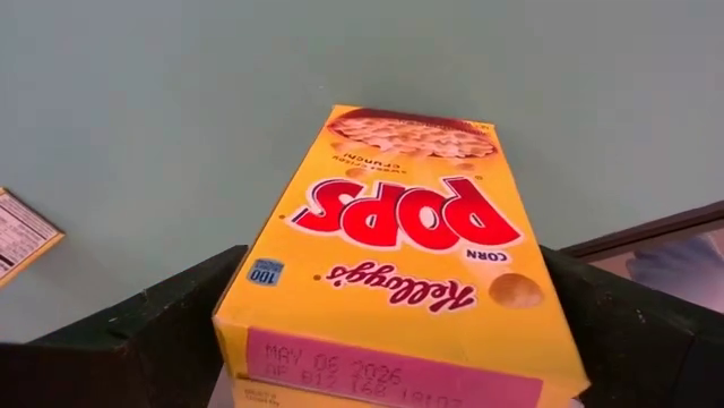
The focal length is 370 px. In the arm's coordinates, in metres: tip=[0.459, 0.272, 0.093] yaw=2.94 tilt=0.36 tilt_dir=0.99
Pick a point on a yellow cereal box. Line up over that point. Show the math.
Yellow cereal box: at (388, 309)
Spot straight below the gripper: (407, 128)
Error right in the image: about 0.000 m
Error up in the image: about 0.021 m (as if seen from straight overhead; perspective puts the point's pixel below the landing spot)
Image right, in the arm's axes = (cos(yaw), sin(yaw)) = (cos(2.94), sin(2.94)) = (-0.980, 0.200)
Image up, in the arm's axes = (-sin(yaw), cos(yaw)) = (-0.200, -0.980)
Move = error right * image right + error up * image up = 0.000 * (-0.980, 0.200) + 0.021 * (-0.200, -0.980) = (-0.004, -0.021) m
Target = tip + move = (0.459, 0.272) + (-0.004, -0.021) = (0.455, 0.251) m
Length of the move = sqrt((-0.004)^2 + (-0.021)^2) = 0.021 m
Lined up before the move (within 0.02 m)? 0.021 >= 0.02, so no
